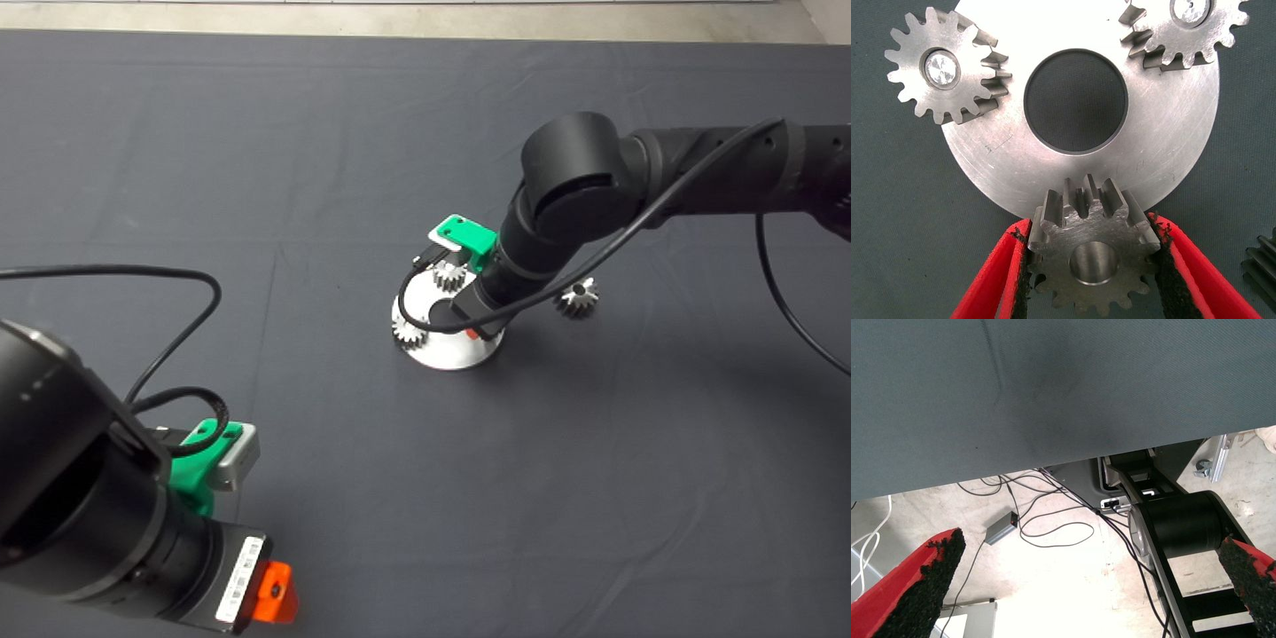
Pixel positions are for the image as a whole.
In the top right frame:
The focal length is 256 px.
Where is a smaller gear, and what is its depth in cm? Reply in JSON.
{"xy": [1091, 256], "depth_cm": 8.3}
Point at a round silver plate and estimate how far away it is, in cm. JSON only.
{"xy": [1162, 166], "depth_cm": 13.3}
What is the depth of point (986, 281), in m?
0.07
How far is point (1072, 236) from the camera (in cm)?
7.6
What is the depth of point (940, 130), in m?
0.13
